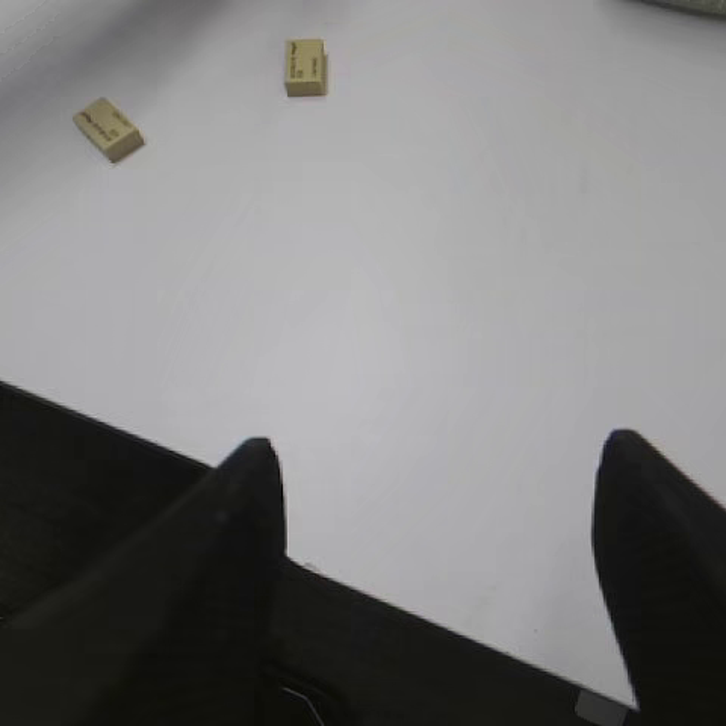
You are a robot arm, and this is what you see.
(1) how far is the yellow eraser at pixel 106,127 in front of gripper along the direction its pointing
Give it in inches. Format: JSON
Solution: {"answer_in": 12.4}
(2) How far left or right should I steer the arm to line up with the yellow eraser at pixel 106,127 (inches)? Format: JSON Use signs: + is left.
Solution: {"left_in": 6.8}
